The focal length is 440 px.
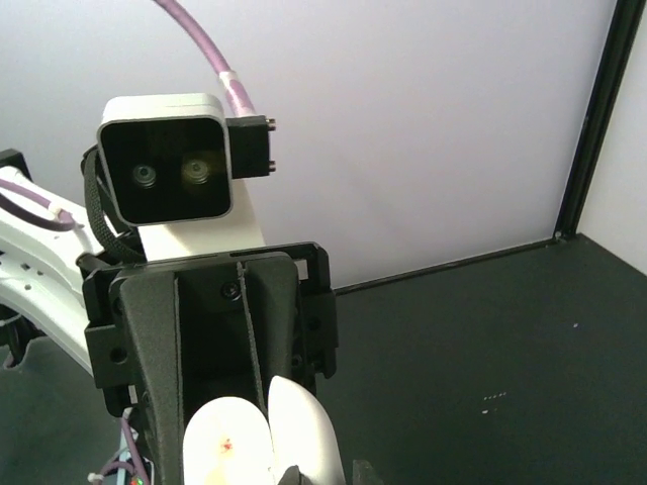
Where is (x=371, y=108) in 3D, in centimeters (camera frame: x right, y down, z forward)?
(7.2, -20.1, 65.8)

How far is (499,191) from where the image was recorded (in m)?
0.815

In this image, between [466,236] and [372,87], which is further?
[466,236]

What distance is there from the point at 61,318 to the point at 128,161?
322mm

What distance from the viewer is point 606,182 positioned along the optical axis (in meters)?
0.798

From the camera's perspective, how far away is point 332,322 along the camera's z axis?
0.190 meters

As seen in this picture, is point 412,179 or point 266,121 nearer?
point 266,121

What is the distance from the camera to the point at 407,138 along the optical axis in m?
0.702

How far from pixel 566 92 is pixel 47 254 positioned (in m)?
0.800

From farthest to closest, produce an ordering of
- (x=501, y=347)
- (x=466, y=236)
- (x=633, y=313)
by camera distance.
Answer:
(x=466, y=236)
(x=633, y=313)
(x=501, y=347)

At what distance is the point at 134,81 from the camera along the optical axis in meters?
0.550

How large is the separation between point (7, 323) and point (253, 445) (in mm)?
697

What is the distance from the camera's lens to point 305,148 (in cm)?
65.8

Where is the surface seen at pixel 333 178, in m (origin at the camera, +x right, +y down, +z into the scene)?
(0.015, -0.102, 0.698)

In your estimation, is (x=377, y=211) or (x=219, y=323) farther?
(x=377, y=211)

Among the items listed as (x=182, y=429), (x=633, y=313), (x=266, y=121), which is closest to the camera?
(x=182, y=429)

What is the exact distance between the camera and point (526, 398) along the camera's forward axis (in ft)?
1.810

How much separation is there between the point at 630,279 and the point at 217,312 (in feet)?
2.625

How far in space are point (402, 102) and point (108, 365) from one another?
0.601 metres

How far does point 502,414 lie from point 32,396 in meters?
0.620

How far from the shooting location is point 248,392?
16.0 centimetres

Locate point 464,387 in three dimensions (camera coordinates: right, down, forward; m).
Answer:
(0.184, 0.189, 0.570)

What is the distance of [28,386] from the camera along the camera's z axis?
0.603 m
